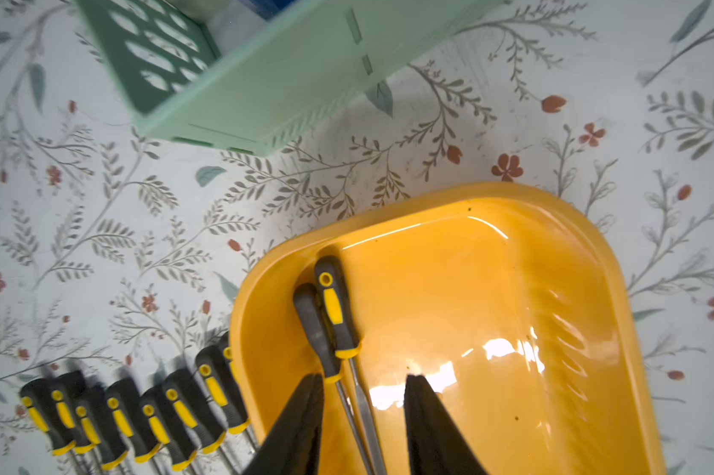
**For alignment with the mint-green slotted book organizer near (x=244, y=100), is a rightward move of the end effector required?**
no

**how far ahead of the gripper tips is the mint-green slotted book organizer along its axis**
61 millimeters

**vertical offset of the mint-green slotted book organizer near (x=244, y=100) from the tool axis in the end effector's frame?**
up 79 millimeters

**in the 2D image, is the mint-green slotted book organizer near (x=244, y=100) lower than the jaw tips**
no

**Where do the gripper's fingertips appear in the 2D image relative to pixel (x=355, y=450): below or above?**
above

